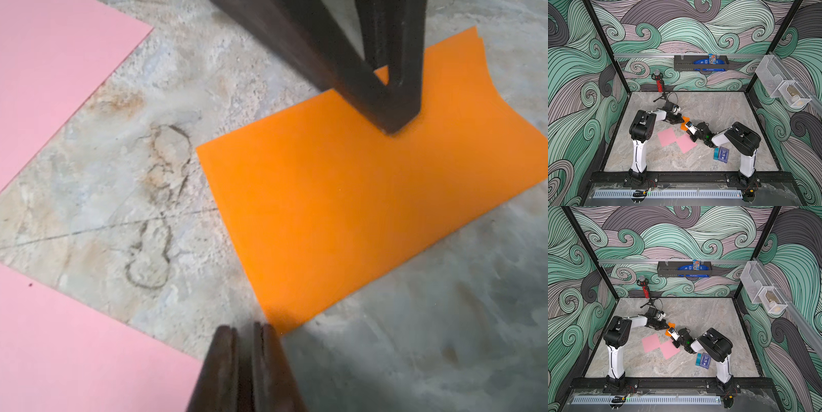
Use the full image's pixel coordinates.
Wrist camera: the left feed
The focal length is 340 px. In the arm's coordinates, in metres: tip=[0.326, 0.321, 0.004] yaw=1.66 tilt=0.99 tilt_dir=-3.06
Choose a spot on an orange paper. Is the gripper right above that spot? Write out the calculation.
Orange paper: at (351, 202)
Where the gripper would land: (241, 355)
Error right in the picture ≈ 0.037 m
Error up in the picture ≈ 0.043 m
Picture right, in the arm's axes = (cos(yaw), sin(yaw)) = (cos(1.66), sin(1.66)) = (-0.089, 0.996)
Picture up, in the arm's axes = (-sin(yaw), cos(yaw)) = (-0.996, -0.089)
Move = error right · picture right + error up · picture up = 0.037 · (-0.089, 0.996) + 0.043 · (-0.996, -0.089) = (-0.046, 0.033) m
New position = tip + move = (0.326, 0.321) + (-0.046, 0.033) = (0.280, 0.354) m
Length of the move = √((-0.046)² + 0.033²) = 0.057 m
Lined up (within 0.02 m)? 0.057 ≥ 0.02, so no
